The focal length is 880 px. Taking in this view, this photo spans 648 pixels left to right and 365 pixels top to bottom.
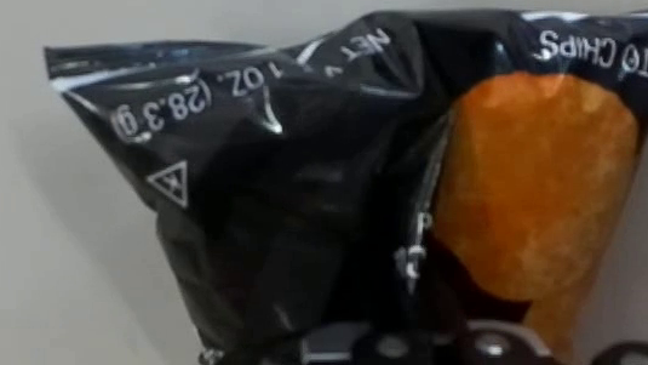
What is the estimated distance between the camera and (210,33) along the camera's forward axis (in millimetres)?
195

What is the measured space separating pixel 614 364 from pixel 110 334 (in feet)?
0.436

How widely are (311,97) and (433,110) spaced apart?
0.071ft

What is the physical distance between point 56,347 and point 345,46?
0.113 metres

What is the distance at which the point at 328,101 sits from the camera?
0.151 metres

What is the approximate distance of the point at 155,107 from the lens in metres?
0.152

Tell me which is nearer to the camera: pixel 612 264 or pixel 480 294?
pixel 480 294

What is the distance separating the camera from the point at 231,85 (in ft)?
0.500

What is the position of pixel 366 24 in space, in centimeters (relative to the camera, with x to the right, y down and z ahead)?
(0.7, -2.9, 16.4)

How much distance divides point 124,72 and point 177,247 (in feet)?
0.109

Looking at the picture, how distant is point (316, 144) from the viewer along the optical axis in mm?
152

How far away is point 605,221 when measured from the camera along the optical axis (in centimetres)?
17.4

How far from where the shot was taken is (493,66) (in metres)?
0.165

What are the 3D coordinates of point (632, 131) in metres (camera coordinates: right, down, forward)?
(0.057, -0.009, 0.171)

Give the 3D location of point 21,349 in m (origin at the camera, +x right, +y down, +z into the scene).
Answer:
(-0.077, 0.043, 0.218)

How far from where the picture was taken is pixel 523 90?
0.533 ft

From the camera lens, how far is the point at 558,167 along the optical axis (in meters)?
0.164

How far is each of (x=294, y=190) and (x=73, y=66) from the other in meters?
0.045

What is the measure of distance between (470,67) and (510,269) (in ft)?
0.125
